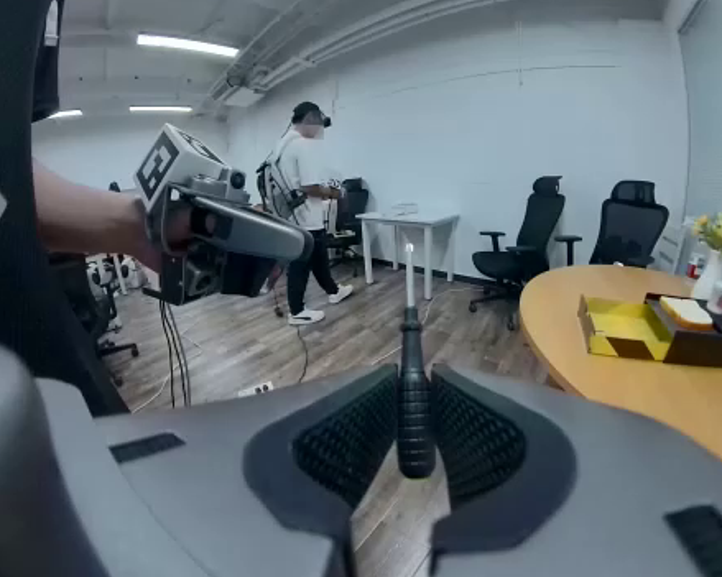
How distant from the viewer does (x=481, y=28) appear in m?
1.41

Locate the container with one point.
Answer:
(668, 326)

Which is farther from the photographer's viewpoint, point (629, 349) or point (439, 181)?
point (439, 181)

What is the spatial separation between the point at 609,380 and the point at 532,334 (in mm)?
198

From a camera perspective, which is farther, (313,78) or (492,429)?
(313,78)

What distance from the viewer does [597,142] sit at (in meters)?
1.18

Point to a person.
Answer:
(308, 214)

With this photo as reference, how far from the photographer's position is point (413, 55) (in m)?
1.98

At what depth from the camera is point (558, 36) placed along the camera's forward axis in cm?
100.6

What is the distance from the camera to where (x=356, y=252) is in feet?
10.71

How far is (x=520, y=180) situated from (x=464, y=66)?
51.35 inches

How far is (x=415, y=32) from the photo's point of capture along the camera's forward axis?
1850 millimetres

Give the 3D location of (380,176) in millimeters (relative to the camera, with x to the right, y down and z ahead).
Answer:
(203, -1349, 2819)

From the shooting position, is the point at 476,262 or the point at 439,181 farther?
the point at 439,181

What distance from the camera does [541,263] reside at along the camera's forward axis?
154.2 cm

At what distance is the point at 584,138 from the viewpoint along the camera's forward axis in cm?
125.0

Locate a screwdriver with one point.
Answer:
[411,410]

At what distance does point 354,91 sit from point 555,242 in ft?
9.96

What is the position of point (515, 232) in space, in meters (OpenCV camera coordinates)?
(1.419, -0.494, 1.961)

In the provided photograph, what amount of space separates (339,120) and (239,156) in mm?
3654
